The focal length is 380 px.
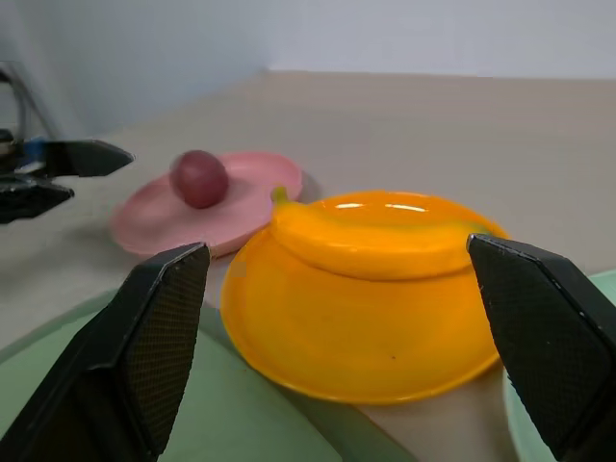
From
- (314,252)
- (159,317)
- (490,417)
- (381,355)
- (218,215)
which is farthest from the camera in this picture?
(218,215)

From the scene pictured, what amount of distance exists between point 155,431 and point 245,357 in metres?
0.15

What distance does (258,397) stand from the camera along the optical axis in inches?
8.06

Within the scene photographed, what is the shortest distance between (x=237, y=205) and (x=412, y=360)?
249 mm

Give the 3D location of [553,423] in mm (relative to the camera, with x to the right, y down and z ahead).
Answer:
(45, 35, 68)

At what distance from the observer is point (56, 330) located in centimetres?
28.7

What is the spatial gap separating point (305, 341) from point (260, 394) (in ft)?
0.14

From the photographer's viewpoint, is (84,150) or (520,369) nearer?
(520,369)

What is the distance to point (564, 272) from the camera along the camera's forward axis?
2.78 inches

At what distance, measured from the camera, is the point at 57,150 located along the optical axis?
0.954 ft

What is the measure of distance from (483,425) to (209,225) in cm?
28.4

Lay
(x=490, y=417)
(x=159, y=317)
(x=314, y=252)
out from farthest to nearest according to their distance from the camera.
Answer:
(x=314, y=252)
(x=490, y=417)
(x=159, y=317)

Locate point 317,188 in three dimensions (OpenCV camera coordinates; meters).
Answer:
(0.015, -0.044, 0.399)

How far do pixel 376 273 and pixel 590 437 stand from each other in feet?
0.65

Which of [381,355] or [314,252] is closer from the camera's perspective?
[381,355]

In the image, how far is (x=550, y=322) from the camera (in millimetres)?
68

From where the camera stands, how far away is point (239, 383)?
0.704 ft

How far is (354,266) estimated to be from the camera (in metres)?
0.26

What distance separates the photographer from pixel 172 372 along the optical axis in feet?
0.24

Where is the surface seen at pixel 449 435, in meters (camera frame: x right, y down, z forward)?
(0.068, 0.095, 0.174)

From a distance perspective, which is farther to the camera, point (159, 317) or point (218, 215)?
point (218, 215)

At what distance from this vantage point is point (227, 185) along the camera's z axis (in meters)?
0.41

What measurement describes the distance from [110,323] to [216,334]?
0.647 feet
